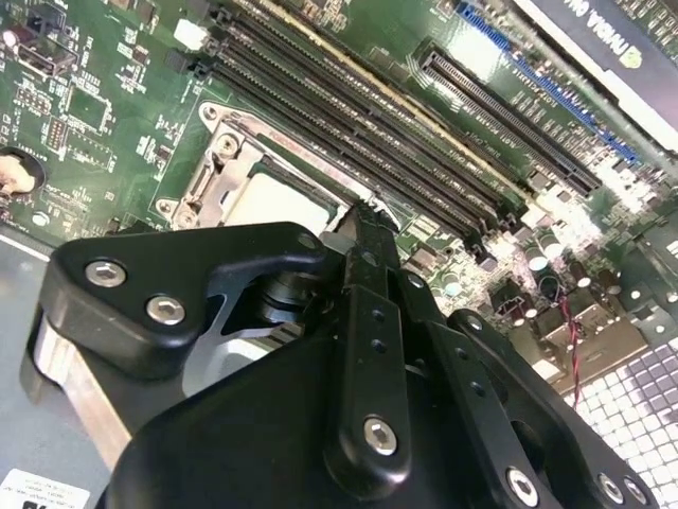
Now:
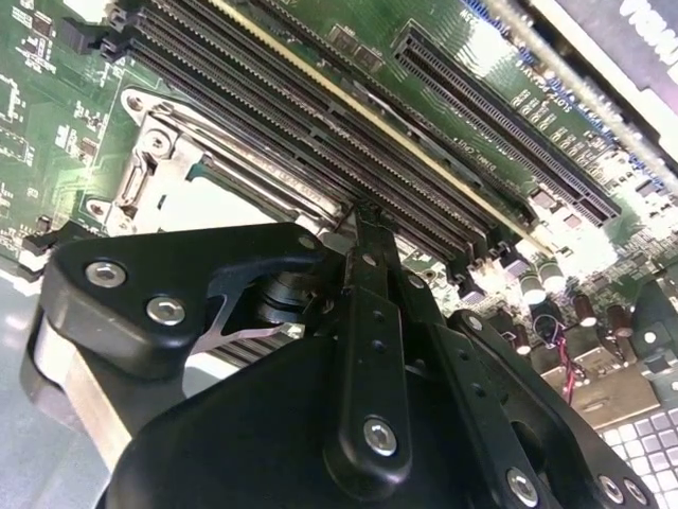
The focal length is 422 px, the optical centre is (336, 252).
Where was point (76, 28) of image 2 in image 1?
[181, 55]
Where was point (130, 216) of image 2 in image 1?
[196, 212]
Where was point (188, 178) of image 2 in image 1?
[249, 175]
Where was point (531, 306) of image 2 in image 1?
[535, 273]
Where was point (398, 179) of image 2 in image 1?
[423, 168]
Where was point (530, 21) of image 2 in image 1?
[534, 32]
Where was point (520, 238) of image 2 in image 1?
[523, 212]
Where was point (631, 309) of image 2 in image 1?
[618, 273]
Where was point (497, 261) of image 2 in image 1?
[506, 232]
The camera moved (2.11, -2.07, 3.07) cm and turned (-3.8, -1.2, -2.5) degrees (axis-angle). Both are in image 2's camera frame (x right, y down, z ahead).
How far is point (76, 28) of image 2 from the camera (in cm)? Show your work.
In image 1: (181, 55)
Lens distortion: small
With the camera's turn undone = (181, 55) rotated by (3.8, 1.2, 2.5) degrees = (195, 15)
Parallax in x = 195 − 76 = 119 px
Pixels from centre = 195 − 336 = -141 px
Depth = (focal length × move right − pixels from centre × move ahead) ÷ parallax = (422 × 2.11 − (-141) × 3.07) ÷ 119 = (890.42 − (-432.87)) ÷ 119 = 1323.29 ÷ 119 = 11.1 cm
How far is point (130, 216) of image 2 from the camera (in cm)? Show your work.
In image 1: (196, 212)
Lens distortion: small
With the camera's turn undone = (196, 212) rotated by (3.8, 1.2, 2.5) degrees = (207, 178)
Parallax in x = 207 − 130 = 77 px
Pixels from centre = 207 − 336 = -129 px
Depth = (focal length × move right − pixels from centre × move ahead) ÷ parallax = (422 × 2.11 − (-129) × 3.07) ÷ 77 = (890.42 − (-396.03)) ÷ 77 = 1286.45 ÷ 77 = 16.7 cm
